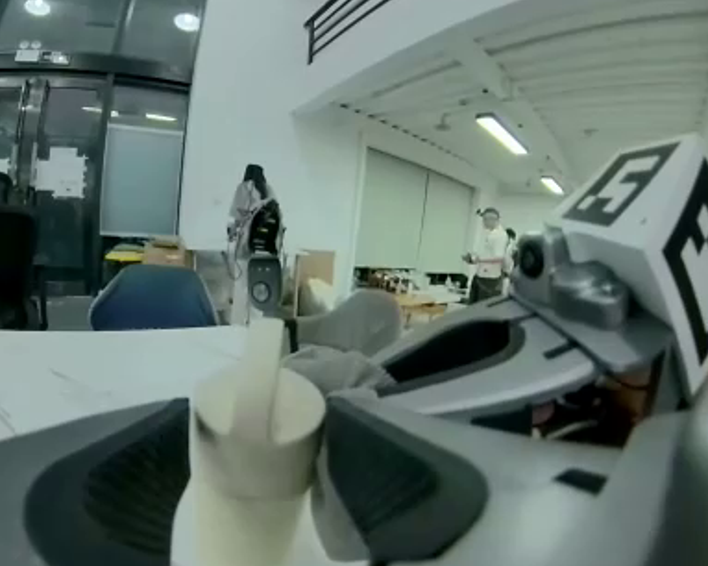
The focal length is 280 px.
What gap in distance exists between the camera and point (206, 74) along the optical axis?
7.218ft

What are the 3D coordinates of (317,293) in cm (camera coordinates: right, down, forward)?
(-39.6, 11.4, 304.8)

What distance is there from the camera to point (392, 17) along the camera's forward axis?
177.3 centimetres

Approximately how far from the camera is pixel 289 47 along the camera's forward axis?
8.805 ft

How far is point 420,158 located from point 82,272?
506.5cm

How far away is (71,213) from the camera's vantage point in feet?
5.852

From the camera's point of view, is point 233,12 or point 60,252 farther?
point 233,12

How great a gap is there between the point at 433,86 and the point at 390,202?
1.931 metres

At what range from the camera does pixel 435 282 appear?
5531 millimetres

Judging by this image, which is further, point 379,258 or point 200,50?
point 379,258

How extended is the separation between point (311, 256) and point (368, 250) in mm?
1129

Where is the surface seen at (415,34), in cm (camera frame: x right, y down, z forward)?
(55.6, -170.6, 161.9)

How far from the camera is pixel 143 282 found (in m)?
0.751

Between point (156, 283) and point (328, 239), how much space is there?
116.35 inches

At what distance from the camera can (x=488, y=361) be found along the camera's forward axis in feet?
0.385

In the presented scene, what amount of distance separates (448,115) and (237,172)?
2727 millimetres

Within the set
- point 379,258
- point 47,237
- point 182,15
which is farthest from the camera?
point 379,258

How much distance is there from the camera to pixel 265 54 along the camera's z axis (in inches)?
99.60

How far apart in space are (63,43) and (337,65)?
9.755 feet

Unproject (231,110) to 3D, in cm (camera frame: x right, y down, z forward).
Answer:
(-120.9, -189.4, 247.2)

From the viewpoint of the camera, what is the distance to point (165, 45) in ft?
6.454

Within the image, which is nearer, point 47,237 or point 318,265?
point 47,237

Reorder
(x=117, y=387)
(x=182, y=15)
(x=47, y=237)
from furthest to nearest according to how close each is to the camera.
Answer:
1. (x=182, y=15)
2. (x=47, y=237)
3. (x=117, y=387)
